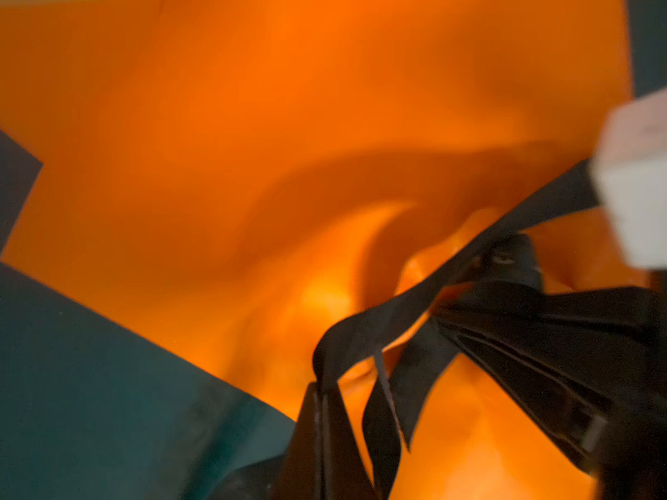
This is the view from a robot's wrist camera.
How much distance separates the camera from the point at (x=16, y=188)? No need to be exact.
about 0.14 metres
Tell me the distance between the point at (x=104, y=388) and the point at (x=472, y=331). No need to be exact.
about 0.21 metres
Of the point at (x=437, y=401) and the point at (x=518, y=389), which has the smaller depth?
the point at (x=518, y=389)
